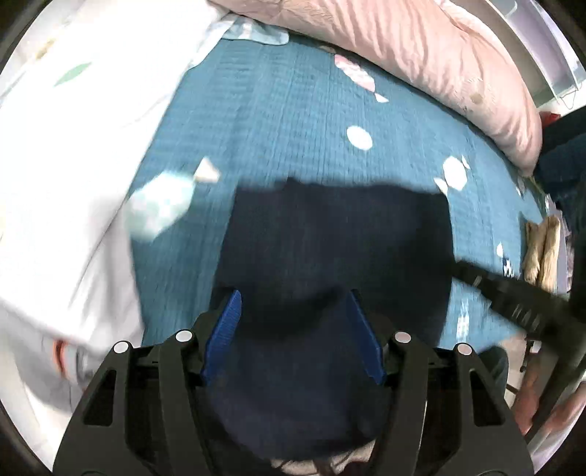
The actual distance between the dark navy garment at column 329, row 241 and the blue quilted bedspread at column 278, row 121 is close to eight inches.
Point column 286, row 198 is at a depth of eleven inches.
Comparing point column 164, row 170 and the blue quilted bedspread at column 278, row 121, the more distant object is the blue quilted bedspread at column 278, row 121.
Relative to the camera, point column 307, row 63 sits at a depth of fourteen inches.
